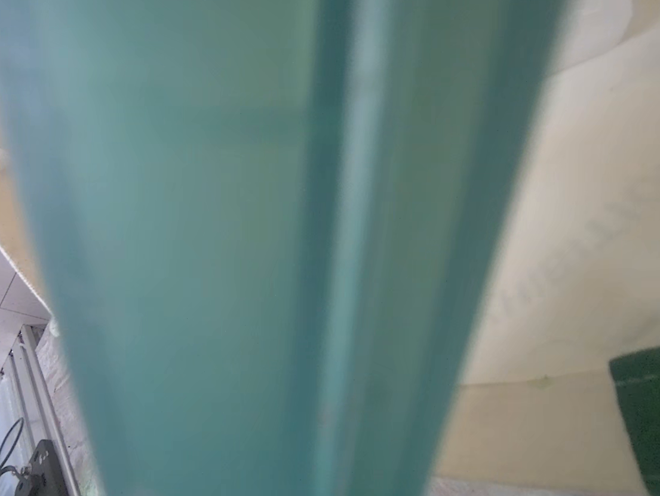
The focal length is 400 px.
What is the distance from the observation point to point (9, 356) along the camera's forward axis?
20.56 inches

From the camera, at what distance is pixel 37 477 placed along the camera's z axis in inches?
13.77

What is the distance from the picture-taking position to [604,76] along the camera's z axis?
125 mm

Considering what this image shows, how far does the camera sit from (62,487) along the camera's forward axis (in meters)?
0.333

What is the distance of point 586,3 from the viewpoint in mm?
126

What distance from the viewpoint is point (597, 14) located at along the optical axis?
12.5 centimetres

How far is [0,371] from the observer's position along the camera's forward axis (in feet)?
1.725

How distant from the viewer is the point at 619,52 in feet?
0.409

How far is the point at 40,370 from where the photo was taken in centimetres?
45.0
